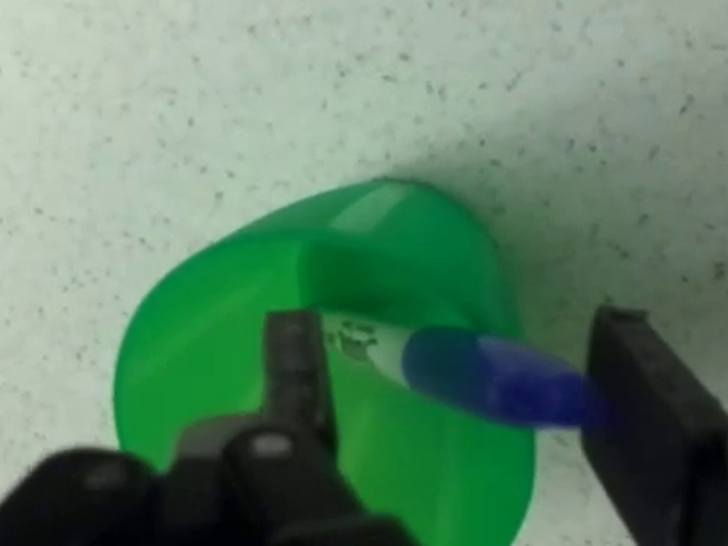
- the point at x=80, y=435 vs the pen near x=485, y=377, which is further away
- the point at x=80, y=435
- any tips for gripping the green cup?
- light grip, don't squash it
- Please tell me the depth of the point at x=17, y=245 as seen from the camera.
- around 29.6 centimeters
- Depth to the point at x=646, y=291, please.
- around 26.2 centimeters
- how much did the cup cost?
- Can't tell the cup's price from a photo.
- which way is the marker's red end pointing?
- The marker has no red end; the coloured end is blue, and it points right.
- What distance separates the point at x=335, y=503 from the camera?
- around 11.5 centimeters
